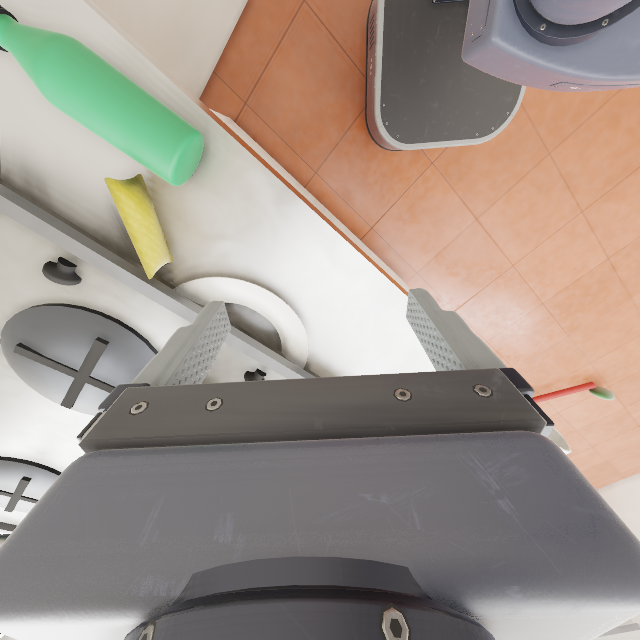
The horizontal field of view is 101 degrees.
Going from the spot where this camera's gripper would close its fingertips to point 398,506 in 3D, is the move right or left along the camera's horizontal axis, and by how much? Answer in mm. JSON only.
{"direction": "right", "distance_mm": 16}

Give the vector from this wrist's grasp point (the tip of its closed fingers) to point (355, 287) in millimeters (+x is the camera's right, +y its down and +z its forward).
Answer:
(57, -44, 249)

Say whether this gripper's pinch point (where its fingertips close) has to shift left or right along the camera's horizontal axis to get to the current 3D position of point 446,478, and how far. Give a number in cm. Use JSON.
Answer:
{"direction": "right", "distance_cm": 2.6}

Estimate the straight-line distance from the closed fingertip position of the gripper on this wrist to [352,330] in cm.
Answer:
29.8

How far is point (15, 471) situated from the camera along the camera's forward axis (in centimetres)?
56.3

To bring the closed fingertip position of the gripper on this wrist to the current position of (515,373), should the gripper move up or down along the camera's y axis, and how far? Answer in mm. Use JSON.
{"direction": "down", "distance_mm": 25}

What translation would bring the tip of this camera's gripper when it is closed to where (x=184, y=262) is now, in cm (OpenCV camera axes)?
(-19.4, -7.7, 22.0)

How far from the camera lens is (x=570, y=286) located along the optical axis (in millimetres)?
1493

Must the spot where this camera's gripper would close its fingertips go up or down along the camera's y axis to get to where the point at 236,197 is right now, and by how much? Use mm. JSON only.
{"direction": "up", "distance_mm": 151}

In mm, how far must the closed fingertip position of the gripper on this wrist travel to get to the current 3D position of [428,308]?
64

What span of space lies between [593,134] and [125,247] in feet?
5.72

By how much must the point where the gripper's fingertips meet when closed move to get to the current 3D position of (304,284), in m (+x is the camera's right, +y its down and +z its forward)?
(-0.022, -0.048, 0.244)

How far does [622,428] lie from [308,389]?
135.36 inches

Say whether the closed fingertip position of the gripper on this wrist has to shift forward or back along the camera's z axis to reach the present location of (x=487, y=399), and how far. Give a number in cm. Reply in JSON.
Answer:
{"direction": "back", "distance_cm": 9.7}

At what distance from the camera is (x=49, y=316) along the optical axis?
0.37 meters

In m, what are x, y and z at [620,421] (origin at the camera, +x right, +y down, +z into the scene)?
(2.459, 0.831, 2.165)

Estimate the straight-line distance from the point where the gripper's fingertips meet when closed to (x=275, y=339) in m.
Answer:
0.31

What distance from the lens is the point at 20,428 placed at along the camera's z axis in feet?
1.69

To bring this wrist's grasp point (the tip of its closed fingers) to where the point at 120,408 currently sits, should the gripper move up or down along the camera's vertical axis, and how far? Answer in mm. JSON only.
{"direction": "down", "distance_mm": 31}

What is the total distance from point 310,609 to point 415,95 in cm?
113.5
